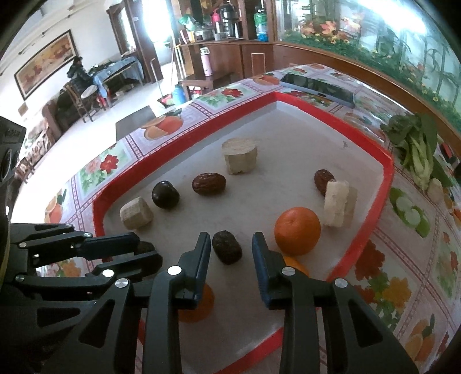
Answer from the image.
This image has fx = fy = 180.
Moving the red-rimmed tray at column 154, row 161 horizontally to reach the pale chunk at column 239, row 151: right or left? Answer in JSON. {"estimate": "right"}
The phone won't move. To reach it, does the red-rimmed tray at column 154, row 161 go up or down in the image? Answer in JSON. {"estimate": "up"}
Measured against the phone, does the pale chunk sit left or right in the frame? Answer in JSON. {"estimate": "left"}
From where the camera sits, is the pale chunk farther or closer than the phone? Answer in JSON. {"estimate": "closer"}
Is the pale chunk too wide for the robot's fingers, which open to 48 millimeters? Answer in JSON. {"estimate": false}
